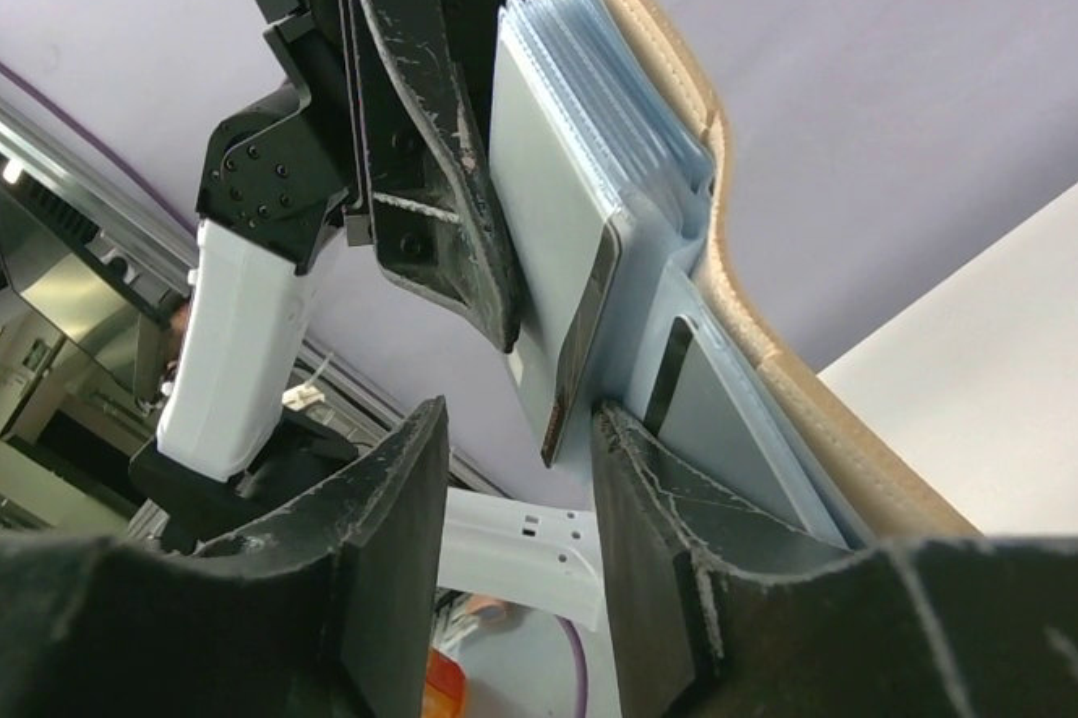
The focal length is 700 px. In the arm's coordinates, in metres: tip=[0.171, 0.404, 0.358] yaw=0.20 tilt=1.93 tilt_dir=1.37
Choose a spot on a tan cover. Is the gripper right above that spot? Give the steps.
Tan cover: pixel (890, 495)
Where the gripper would land: (548, 435)
Gap right in the image ≈ 0.046 m
Gap up in the image ≈ -0.060 m
Image right, in the arm's axes = (cos(yaw), sin(yaw)) = (cos(0.20), sin(0.20)) = (0.980, 0.199)
Image up, in the arm's axes = (-sin(yaw), cos(yaw)) = (-0.199, 0.980)
Move = gap right × image right + gap up × image up = 0.046 × (0.980, 0.199) + (-0.060) × (-0.199, 0.980) = (0.057, -0.050) m
New position = tip + move = (0.171, 0.404) + (0.057, -0.050) = (0.228, 0.354) m
Length of the move = √(0.057² + (-0.050)²) = 0.076 m
Lined up (within 0.02 m)? 0.076 ≥ 0.02, so no
